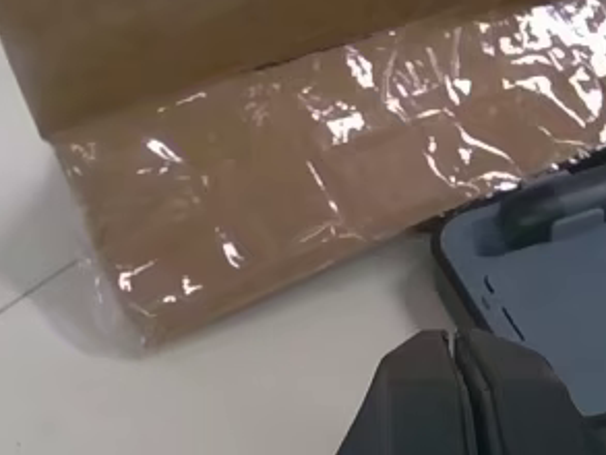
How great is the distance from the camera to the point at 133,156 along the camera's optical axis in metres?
0.229

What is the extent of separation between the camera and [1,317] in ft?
0.803

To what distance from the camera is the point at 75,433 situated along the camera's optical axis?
20.7cm

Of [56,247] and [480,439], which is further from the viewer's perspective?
[56,247]

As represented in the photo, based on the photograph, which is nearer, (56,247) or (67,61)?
(67,61)

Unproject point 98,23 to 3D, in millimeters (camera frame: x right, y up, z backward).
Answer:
(-49, 49, -207)

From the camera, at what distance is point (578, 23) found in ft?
0.809

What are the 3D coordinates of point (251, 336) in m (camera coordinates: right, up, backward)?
(-0.014, -0.030, -0.224)

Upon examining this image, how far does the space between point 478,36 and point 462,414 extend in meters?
0.188

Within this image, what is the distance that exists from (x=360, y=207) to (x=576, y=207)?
59 millimetres

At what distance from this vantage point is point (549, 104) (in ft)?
0.790

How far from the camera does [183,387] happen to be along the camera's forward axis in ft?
0.699

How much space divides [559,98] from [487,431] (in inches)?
7.53

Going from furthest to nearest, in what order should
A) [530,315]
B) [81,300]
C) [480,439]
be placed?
[81,300], [530,315], [480,439]

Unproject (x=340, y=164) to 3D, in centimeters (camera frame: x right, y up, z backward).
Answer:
(1.1, 1.7, -23.1)

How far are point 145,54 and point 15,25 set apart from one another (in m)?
0.032

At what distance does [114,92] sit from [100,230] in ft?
0.123

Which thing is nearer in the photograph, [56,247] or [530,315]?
[530,315]

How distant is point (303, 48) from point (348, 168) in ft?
0.117

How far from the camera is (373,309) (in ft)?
0.738

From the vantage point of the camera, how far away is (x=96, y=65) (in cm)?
21.6

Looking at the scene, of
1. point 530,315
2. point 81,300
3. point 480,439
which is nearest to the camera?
point 480,439

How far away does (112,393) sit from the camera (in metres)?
0.216
